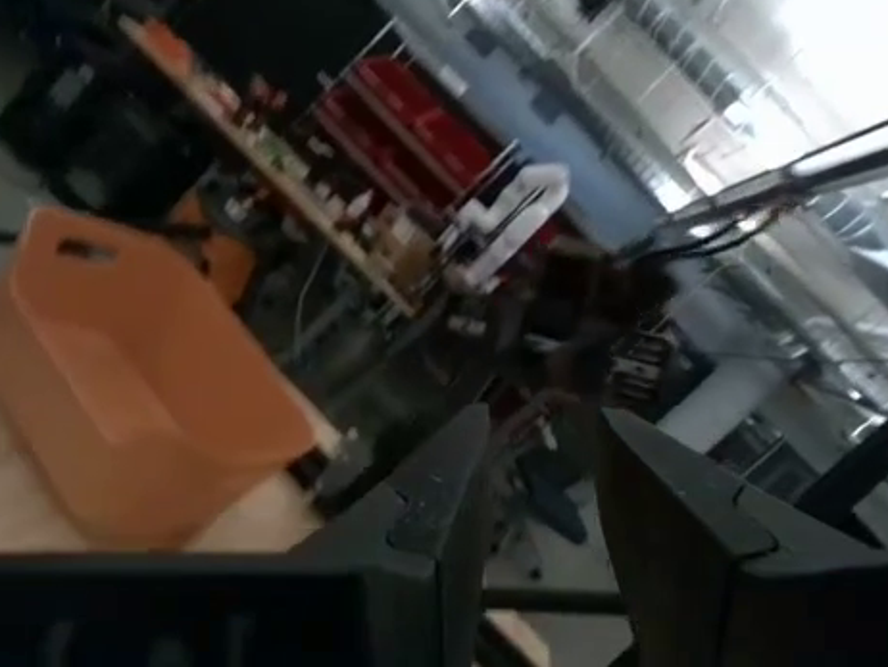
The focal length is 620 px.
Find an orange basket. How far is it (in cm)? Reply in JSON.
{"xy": [143, 391], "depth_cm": 62.3}
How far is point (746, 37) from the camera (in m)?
3.509
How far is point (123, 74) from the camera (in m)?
2.993
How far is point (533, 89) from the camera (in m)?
4.737
